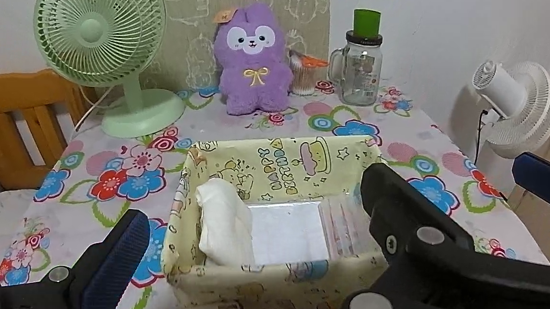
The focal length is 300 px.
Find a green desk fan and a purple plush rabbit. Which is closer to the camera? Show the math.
Green desk fan: at (102, 35), depth ≈ 35.7 cm
Purple plush rabbit: at (253, 66), depth ≈ 52.6 cm
Depths: 35.7 < 52.6
Closer: green desk fan
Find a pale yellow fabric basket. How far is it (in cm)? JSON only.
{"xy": [277, 282], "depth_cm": 18.2}
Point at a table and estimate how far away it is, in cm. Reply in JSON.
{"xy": [419, 174], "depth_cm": 39.1}
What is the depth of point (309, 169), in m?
0.318
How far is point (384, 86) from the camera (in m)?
0.654
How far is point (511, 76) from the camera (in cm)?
61.6
